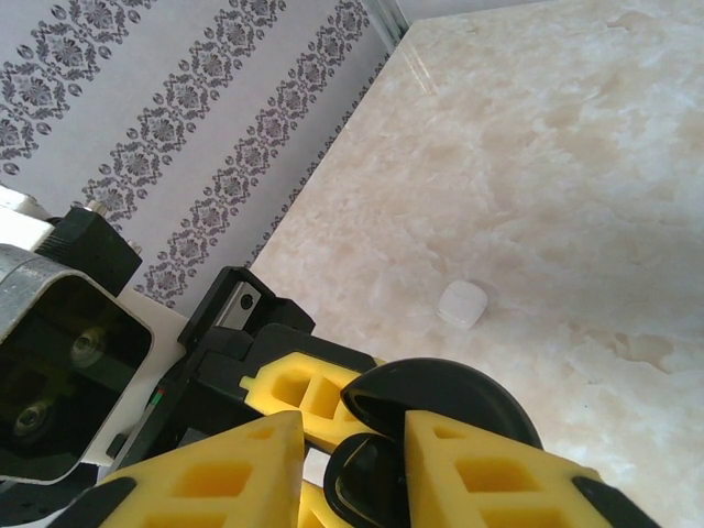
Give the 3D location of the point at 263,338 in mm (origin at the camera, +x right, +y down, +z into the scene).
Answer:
(-27, 22, 134)

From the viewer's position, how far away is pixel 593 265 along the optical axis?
390mm

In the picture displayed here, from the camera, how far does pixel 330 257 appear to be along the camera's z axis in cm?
59.2

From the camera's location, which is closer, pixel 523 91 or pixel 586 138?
pixel 586 138

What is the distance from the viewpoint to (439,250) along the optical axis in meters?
0.495

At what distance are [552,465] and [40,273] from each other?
3.99 inches

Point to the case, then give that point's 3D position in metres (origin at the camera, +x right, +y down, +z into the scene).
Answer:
(380,484), at (0.006, 0.050, 0.099)

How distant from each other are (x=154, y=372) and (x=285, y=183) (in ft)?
2.127

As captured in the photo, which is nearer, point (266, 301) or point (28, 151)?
point (266, 301)

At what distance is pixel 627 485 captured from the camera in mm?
304

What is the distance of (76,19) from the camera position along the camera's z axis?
507 millimetres

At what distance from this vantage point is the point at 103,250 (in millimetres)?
111

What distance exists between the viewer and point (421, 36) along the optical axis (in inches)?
28.58

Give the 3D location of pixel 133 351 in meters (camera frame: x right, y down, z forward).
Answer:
(-0.058, 0.022, 0.113)

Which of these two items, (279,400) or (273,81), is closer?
(279,400)

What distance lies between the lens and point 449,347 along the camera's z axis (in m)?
0.431

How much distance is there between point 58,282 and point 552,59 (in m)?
0.605

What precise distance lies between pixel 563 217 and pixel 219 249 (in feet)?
1.696
